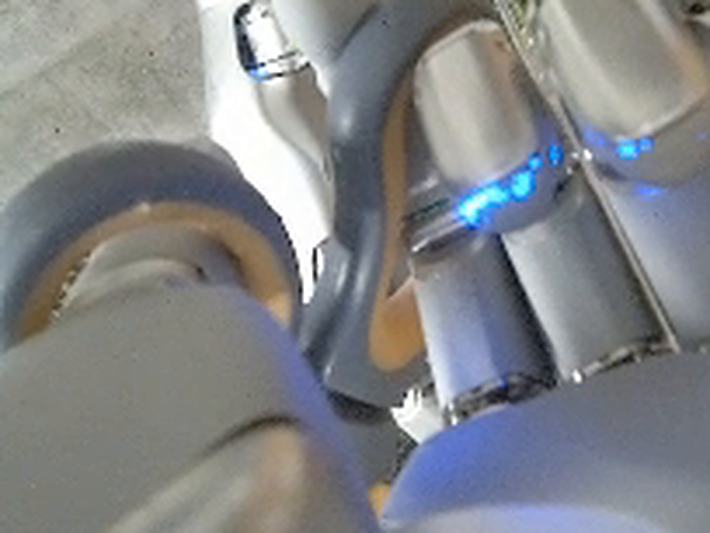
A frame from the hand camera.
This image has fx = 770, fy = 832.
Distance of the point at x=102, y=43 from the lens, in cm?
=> 102.8 cm
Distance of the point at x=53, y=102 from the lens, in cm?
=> 107.4 cm
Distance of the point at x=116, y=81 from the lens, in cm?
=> 107.1 cm
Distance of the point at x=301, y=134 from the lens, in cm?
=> 25.5 cm
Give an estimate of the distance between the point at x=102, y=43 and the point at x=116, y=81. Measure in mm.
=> 56 mm
